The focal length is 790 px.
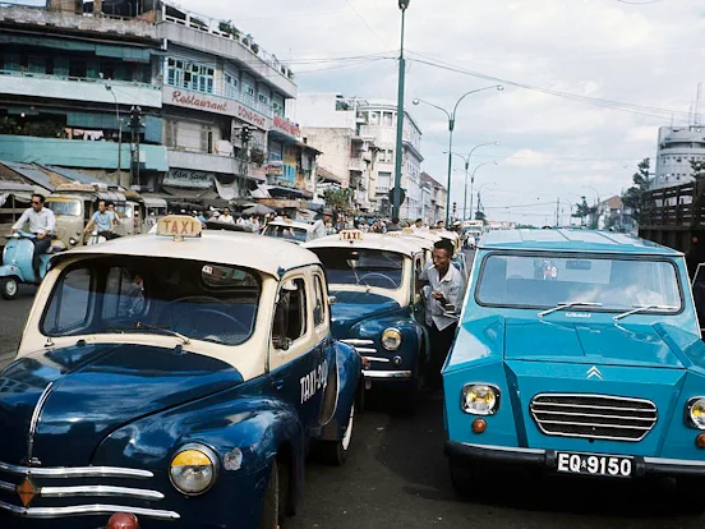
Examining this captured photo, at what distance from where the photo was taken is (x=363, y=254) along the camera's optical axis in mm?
8632

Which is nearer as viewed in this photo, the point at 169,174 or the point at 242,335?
the point at 242,335

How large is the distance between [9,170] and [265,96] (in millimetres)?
36507

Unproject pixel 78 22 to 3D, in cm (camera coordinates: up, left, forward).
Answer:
(1455, 1647, 4749)

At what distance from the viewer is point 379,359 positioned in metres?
7.20

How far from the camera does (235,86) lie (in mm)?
54683

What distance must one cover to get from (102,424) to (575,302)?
3752 millimetres

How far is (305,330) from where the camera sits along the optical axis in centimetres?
503

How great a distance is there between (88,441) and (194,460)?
0.45 metres

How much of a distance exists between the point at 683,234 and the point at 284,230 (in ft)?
31.9

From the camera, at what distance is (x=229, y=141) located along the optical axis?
2067 inches

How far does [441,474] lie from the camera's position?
18.9ft

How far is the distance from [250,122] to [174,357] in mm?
52237

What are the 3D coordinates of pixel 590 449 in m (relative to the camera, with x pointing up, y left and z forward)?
(-1.09, -1.40, 4.62)

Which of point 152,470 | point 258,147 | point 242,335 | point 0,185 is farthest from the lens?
point 258,147

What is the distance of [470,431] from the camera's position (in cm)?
472

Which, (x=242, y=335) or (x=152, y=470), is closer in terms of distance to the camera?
(x=152, y=470)

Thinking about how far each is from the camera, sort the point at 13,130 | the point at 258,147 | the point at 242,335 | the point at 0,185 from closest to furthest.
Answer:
the point at 242,335 → the point at 0,185 → the point at 13,130 → the point at 258,147

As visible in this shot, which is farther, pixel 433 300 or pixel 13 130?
pixel 13 130

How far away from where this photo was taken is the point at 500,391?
468 centimetres

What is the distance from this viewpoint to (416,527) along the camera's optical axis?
15.4 ft

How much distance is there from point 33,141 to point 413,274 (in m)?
41.0

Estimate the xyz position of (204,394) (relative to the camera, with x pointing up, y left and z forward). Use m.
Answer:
(-0.61, 0.70, 3.74)
